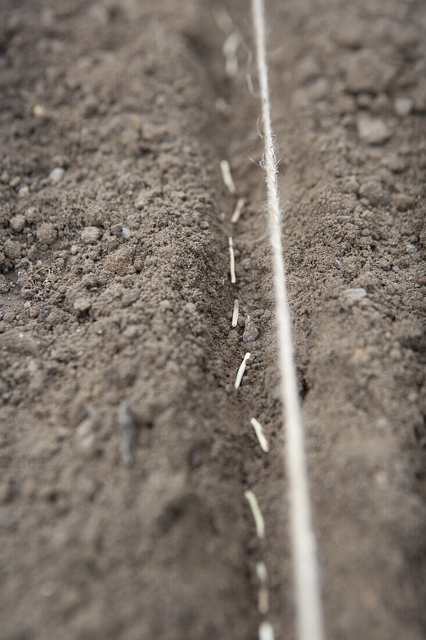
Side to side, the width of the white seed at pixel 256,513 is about 2 mm.
